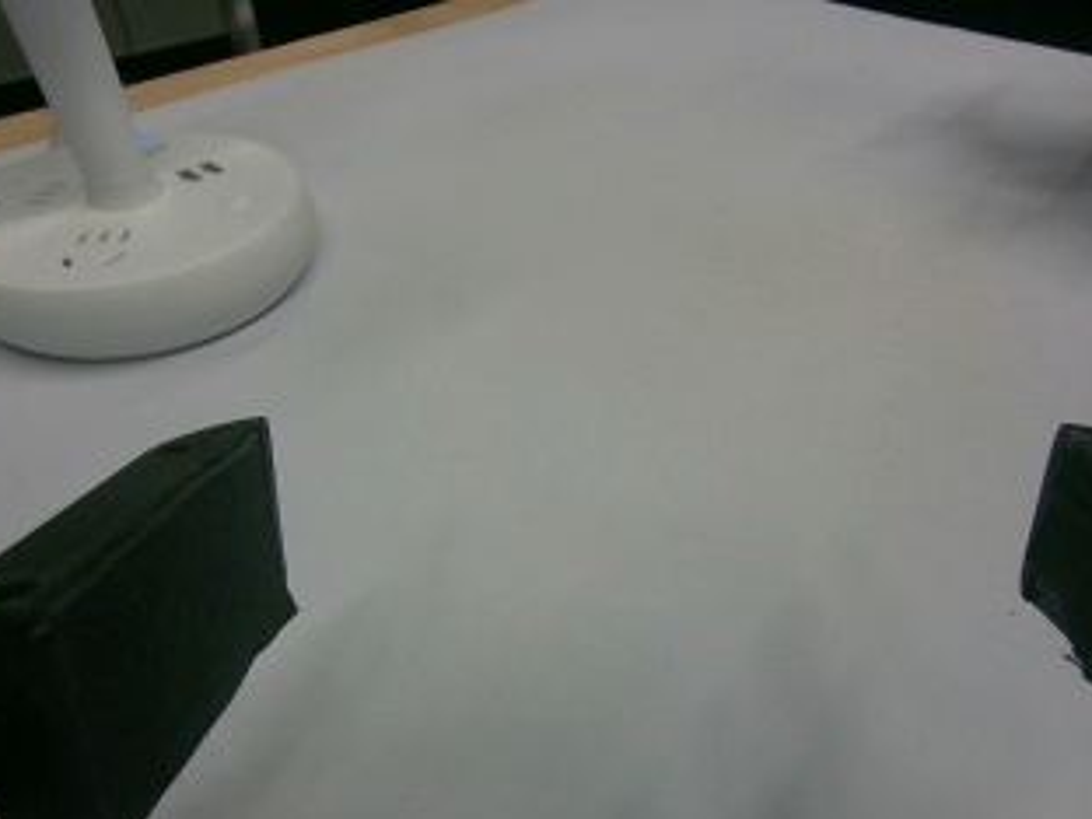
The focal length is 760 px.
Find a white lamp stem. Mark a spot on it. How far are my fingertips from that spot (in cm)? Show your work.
Where the fingertips would meet: at (646, 470), depth ≈ 11.4 cm
White lamp stem: at (110, 162), depth ≈ 24.5 cm
Forward = object depth − fingertip depth = 24.5 − 11.4 = 13.1 cm
Right of the fingertips ≈ -16.2 cm
Down from the fingertips ≈ -9.1 cm
Total distance = √(forward² + right² + down²) = √(13.1² + (-16.2)² + (-9.1)²) = 22.7 cm
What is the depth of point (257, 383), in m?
0.239
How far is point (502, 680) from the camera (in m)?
0.169
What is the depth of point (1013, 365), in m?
0.258
